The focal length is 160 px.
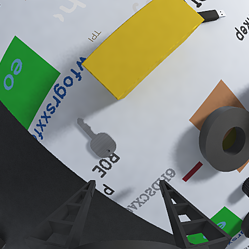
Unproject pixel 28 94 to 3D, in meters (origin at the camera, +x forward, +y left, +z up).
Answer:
(0.162, 0.116, 0.037)

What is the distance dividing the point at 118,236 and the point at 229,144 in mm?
1470

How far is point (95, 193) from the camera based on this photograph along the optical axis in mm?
1109

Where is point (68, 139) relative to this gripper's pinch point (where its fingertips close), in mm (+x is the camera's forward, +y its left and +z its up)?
(20, 66, 42)

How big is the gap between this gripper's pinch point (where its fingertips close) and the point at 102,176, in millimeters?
38

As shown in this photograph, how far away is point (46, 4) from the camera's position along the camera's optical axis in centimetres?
13.9

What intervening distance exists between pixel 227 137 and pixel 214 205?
9.9cm

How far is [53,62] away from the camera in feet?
0.501

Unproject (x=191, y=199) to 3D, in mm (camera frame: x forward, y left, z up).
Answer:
(172, -85, -97)

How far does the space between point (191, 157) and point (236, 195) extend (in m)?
0.108

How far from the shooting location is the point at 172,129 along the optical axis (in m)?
0.157

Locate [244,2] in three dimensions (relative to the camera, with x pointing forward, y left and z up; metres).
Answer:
(0.116, -0.156, 0.161)

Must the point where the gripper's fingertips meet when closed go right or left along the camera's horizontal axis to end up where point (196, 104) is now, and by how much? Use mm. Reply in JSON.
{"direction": "right", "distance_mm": 72}

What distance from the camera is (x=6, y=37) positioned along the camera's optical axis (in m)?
0.150

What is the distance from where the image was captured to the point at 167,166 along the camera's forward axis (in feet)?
0.541

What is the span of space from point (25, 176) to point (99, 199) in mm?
698

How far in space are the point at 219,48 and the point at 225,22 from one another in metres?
0.039

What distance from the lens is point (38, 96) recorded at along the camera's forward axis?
0.530 feet

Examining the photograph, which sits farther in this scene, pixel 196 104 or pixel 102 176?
pixel 102 176

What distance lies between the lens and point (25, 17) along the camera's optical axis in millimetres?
143

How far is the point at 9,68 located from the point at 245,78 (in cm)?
29.3

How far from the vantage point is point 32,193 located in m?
1.183
